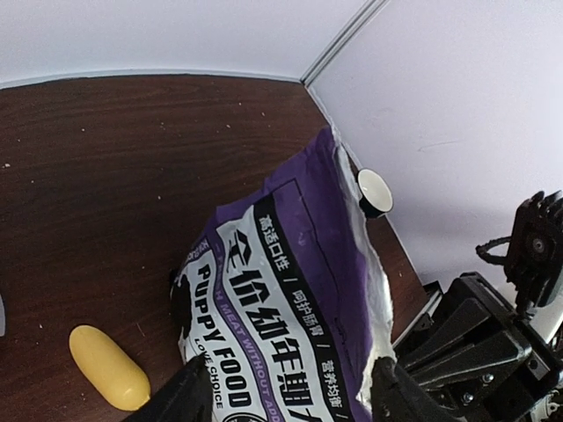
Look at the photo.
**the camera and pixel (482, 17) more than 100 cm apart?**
no

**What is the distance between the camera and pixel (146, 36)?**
It's about 45.4 cm away.

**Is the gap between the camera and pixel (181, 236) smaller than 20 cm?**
no

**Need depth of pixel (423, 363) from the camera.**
I'd say 12.9 cm.

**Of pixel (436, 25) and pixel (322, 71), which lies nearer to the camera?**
Pixel (436, 25) is nearer.

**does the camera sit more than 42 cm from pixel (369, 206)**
yes

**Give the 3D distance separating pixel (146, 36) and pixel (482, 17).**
It's about 72.7 cm.

